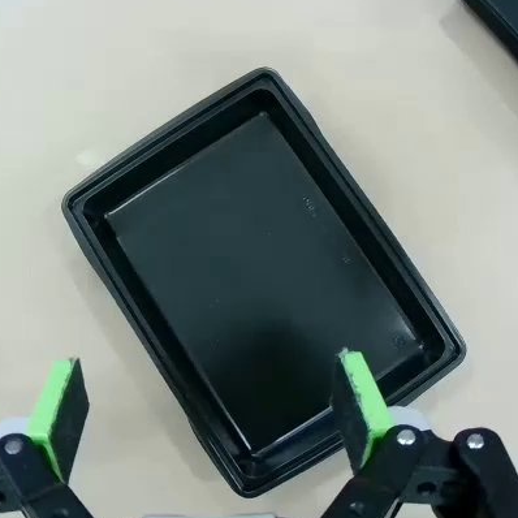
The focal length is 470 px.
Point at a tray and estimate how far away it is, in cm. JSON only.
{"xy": [237, 244], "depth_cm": 26.1}
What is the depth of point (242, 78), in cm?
24.4
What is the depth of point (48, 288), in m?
0.272
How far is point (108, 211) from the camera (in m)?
0.267
